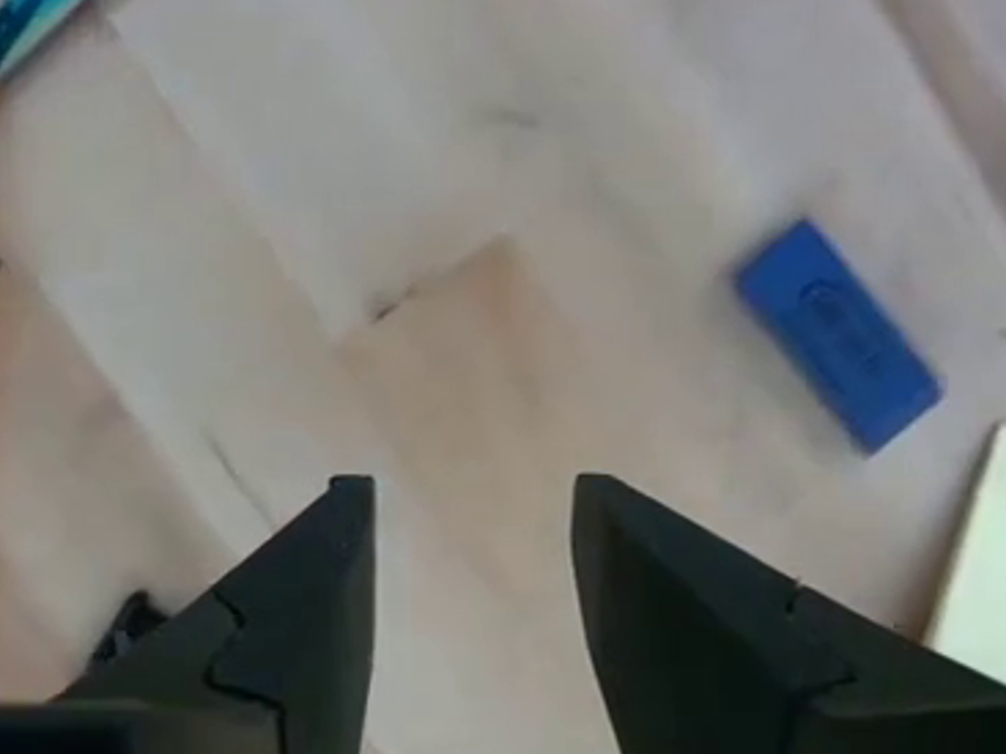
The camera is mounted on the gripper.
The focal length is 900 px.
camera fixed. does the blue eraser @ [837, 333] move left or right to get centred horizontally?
left
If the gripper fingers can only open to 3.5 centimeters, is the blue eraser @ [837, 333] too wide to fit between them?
no
